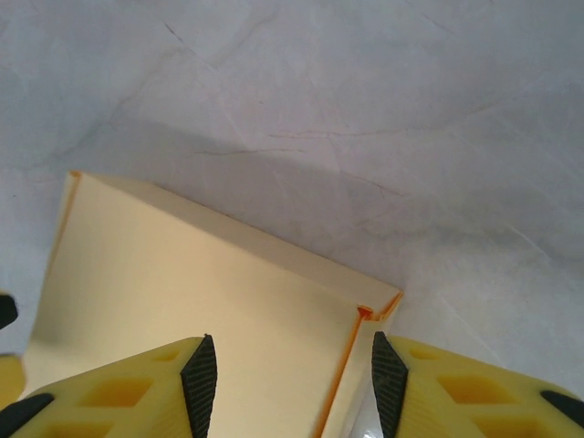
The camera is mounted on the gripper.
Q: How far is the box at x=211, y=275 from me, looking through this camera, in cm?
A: That's 12.3 centimeters.
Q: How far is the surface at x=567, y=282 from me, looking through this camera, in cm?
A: That's 11.2 centimeters.
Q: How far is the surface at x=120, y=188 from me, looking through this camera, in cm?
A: That's 15.4 centimeters.
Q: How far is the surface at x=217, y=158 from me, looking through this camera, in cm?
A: That's 18.1 centimeters.
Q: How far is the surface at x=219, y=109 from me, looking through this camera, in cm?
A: That's 18.0 centimeters.
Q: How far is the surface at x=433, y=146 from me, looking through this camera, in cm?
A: That's 13.1 centimeters.
